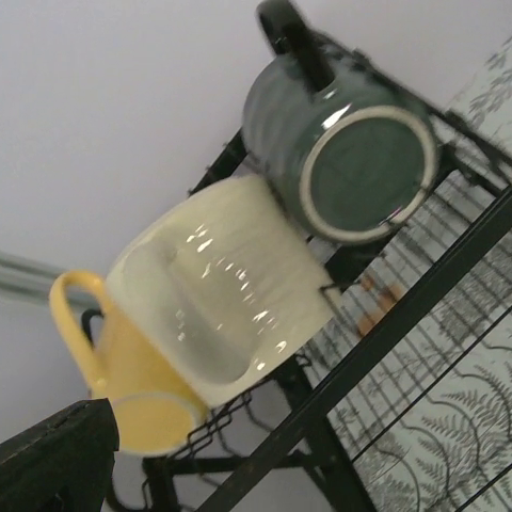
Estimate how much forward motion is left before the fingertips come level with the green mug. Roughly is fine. About 0.14 m along the axis.
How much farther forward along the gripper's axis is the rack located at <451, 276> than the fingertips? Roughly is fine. Around 0.10 m to go.
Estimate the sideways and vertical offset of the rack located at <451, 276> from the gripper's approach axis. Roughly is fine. It's 0.05 m right and 0.02 m down in the gripper's frame.
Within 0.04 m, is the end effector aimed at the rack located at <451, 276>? no
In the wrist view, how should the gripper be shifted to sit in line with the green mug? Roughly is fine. I'd say 0.00 m right and 0.03 m up.
